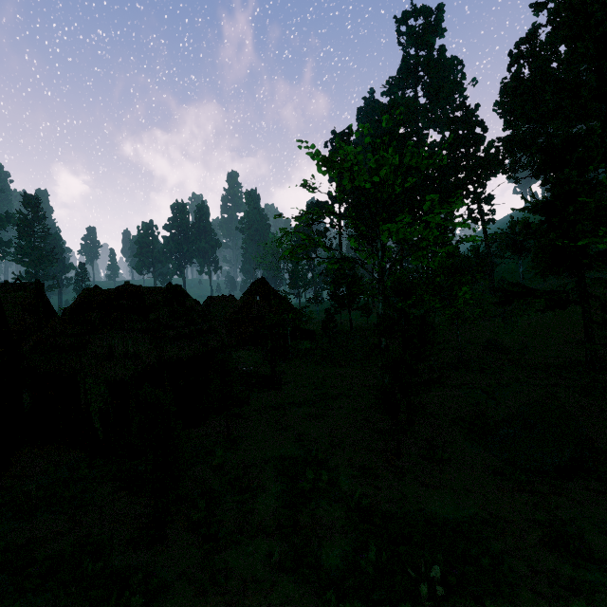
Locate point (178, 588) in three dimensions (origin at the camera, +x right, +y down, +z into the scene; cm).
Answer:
(-250, 572, 609)

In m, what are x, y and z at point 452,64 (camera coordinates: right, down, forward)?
(28.44, -45.41, 57.78)

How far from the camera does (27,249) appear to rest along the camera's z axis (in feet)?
246

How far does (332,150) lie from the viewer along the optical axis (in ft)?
206

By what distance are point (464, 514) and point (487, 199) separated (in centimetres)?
4538

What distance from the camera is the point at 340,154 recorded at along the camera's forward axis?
12516 millimetres

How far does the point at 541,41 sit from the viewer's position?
34.7 m

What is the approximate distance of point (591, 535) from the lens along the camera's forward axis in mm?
6629

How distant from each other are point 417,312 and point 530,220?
2175 inches

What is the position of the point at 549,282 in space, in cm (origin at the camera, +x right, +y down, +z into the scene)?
(3175, -275, 3916)

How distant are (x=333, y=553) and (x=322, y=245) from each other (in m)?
14.6

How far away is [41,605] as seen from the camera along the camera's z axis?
586 cm

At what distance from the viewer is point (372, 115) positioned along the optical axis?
241ft

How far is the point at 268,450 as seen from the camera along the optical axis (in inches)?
448

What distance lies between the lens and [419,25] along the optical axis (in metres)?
64.9

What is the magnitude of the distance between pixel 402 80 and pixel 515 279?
48.4 meters

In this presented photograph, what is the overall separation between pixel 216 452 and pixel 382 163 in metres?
13.9
